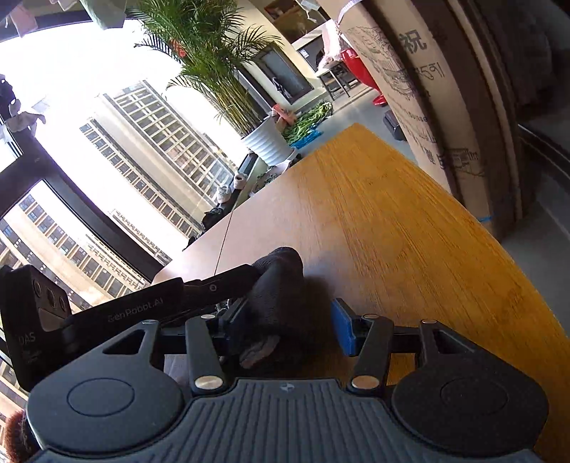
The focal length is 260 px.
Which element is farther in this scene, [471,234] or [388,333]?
[471,234]

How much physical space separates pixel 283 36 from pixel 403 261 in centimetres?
399.4

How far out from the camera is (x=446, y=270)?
132 mm

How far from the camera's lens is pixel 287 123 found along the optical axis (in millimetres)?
3171

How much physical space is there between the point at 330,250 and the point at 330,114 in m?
2.74

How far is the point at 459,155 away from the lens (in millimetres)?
465

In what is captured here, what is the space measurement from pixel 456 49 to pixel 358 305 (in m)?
0.50

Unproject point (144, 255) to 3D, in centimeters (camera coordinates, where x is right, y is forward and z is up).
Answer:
(-62.7, 105.8, -6.2)

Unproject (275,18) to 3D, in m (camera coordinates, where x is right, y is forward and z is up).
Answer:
(-0.172, 2.936, 3.339)

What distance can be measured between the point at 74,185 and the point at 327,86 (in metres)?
3.09

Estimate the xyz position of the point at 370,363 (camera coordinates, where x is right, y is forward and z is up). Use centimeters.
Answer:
(2.2, 6.4, -3.3)

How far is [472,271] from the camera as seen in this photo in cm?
11.9

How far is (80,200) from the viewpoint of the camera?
0.87m

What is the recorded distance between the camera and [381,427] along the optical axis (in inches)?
1.61

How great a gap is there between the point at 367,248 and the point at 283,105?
3854mm

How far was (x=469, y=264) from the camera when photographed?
124 mm

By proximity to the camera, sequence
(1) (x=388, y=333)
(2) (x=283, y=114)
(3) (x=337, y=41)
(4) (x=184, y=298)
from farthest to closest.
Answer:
(2) (x=283, y=114) > (3) (x=337, y=41) > (4) (x=184, y=298) > (1) (x=388, y=333)

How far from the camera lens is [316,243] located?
0.782 feet

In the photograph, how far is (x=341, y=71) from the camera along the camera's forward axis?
2.59 m

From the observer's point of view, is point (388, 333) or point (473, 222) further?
point (473, 222)

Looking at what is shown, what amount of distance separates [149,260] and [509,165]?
4.392 ft

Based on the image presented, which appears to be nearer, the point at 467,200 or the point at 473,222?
the point at 473,222

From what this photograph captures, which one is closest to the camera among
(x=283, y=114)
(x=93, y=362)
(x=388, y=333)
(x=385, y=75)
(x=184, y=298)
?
(x=93, y=362)
